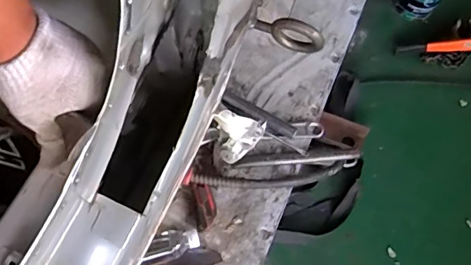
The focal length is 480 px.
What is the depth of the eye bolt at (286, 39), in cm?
61.8
